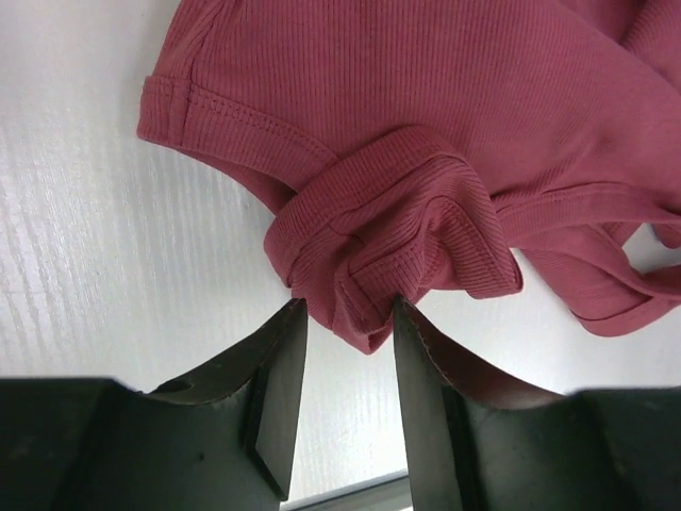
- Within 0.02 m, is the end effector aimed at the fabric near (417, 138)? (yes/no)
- No
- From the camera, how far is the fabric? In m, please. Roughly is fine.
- About 0.14 m
